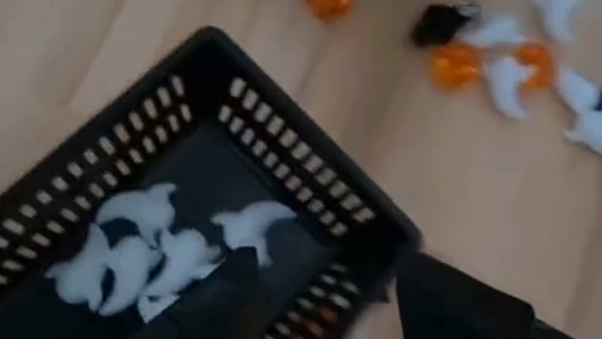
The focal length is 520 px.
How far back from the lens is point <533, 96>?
27.5 cm
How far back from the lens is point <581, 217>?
26.7 cm
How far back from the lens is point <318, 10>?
25.7 cm
